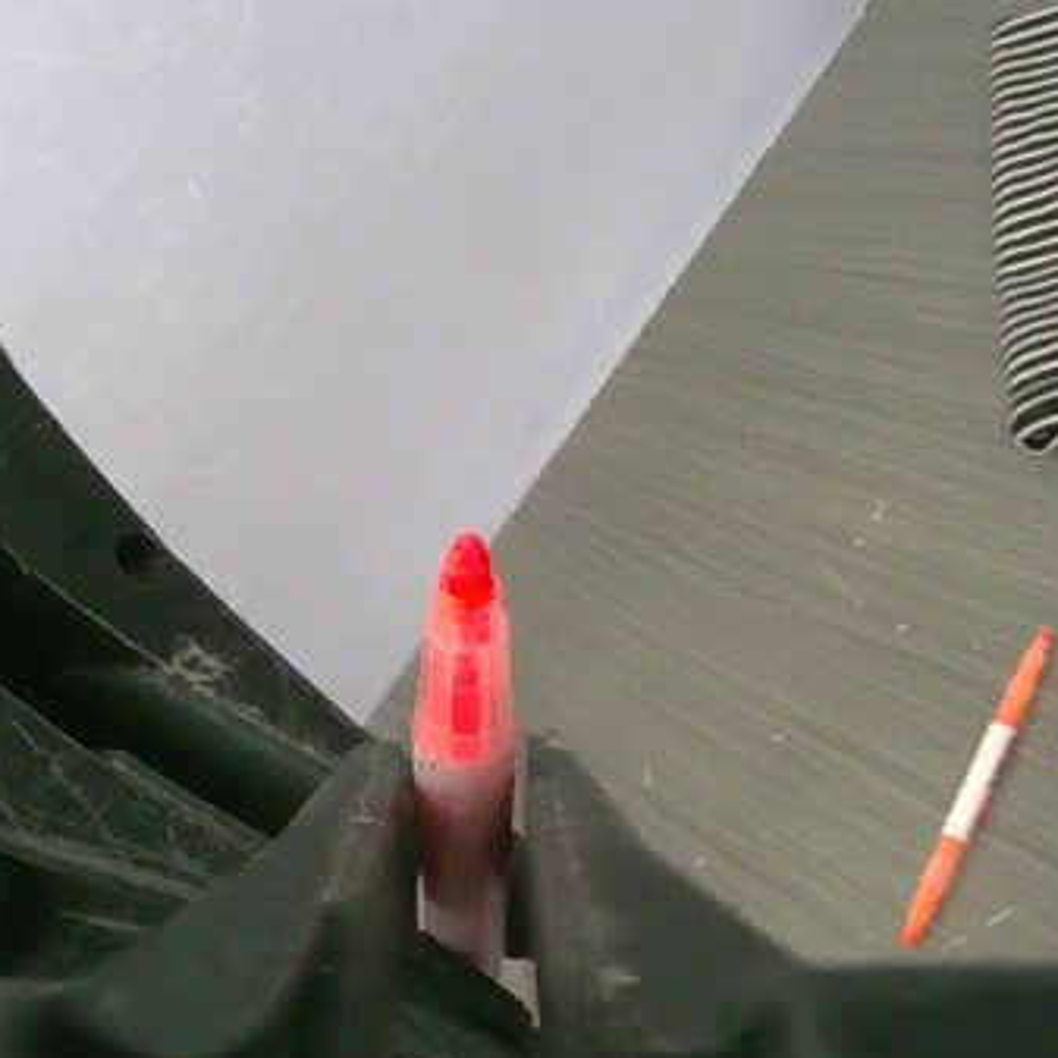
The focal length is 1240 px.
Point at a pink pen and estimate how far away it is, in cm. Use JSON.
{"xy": [466, 711], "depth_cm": 12.2}
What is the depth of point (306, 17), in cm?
67.1
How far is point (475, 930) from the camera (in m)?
0.145
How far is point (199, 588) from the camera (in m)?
0.171
